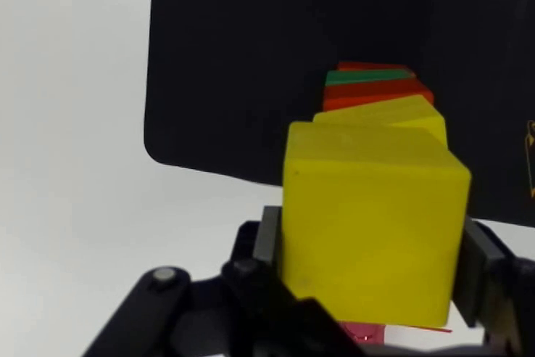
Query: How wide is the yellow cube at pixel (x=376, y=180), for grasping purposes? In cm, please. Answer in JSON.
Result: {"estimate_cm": 5.1}
